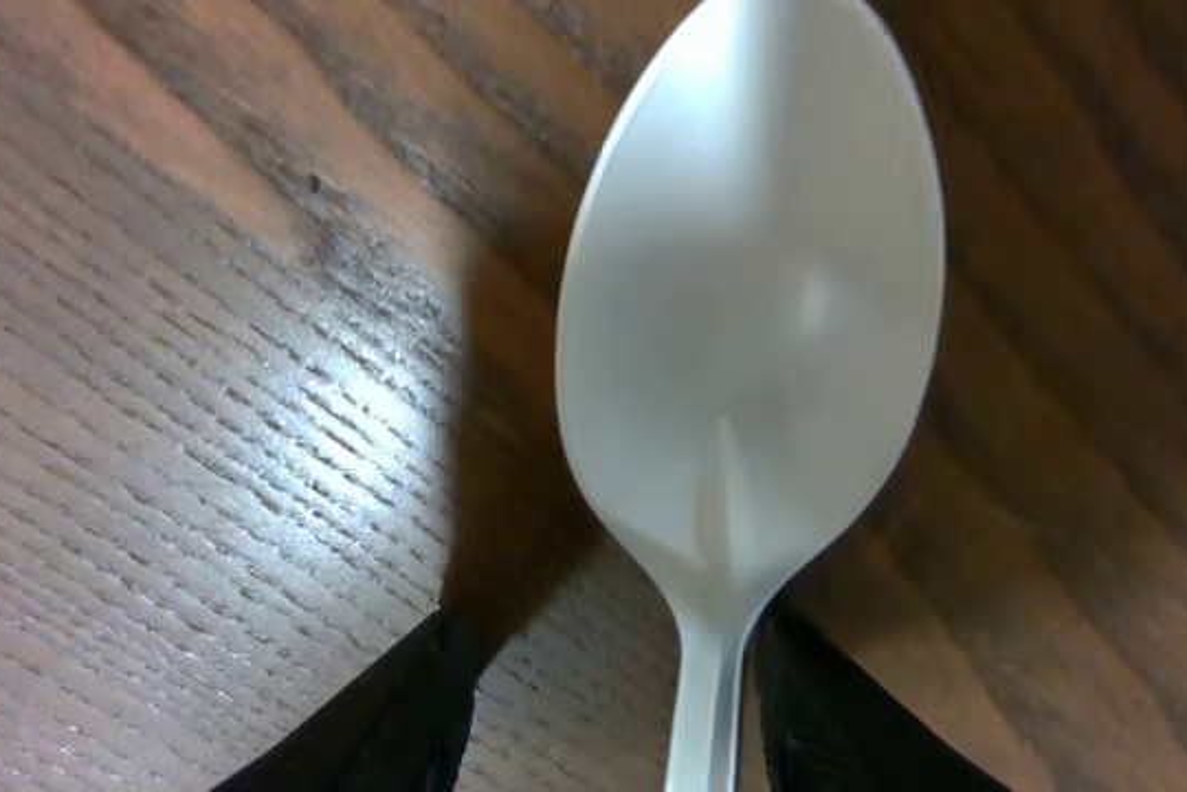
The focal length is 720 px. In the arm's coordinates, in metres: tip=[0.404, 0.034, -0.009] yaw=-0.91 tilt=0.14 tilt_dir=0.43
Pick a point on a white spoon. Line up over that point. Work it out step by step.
White spoon: at (757, 273)
Going straight down, the gripper lands at: (599, 642)
Offset right in the image ≈ 0.016 m
Offset up in the image ≈ 0.051 m
Image right, in the arm's axes = (cos(yaw), sin(yaw)) = (cos(-0.91), sin(-0.91)) = (0.614, -0.790)
Image up, in the arm's axes = (-sin(yaw), cos(yaw)) = (0.790, 0.614)
Move = offset right * image right + offset up * image up = 0.016 * (0.614, -0.790) + 0.051 * (0.790, 0.614) = (0.050, 0.019) m
New position = tip + move = (0.404, 0.034) + (0.050, 0.019) = (0.454, 0.053) m
Distance to move = sqrt(0.050^2 + 0.019^2) = 0.053 m
Lined up to begin with (within 0.02 m)? 0.053 >= 0.02, so no
